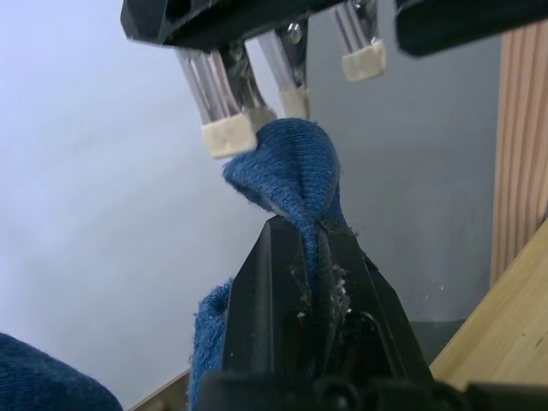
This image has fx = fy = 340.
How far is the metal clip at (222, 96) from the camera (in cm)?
10.8
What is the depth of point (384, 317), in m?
0.064
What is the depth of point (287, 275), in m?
0.069
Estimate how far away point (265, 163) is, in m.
0.093
